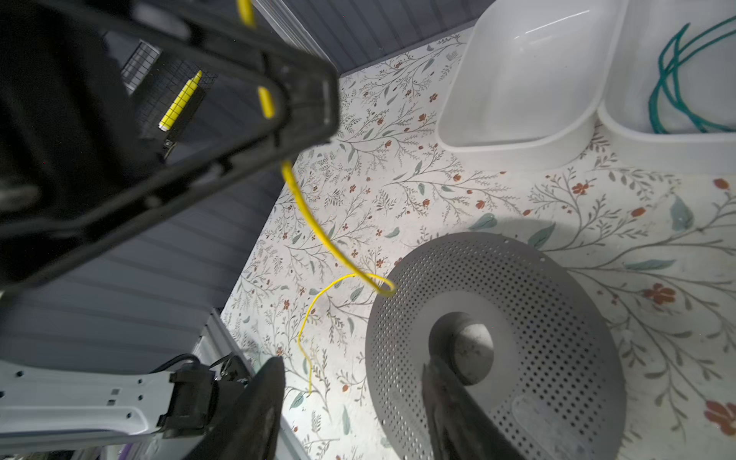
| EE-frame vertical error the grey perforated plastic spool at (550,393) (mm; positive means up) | -86 |
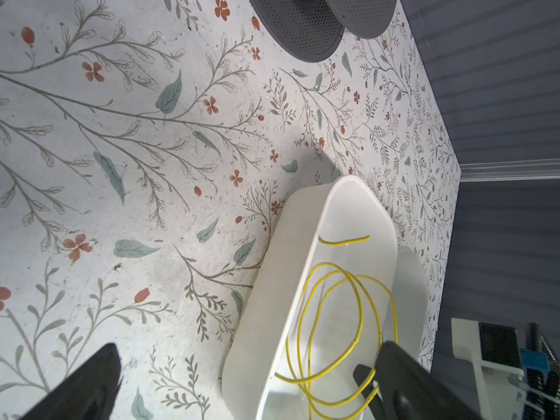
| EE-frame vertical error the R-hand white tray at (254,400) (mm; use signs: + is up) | -109 |
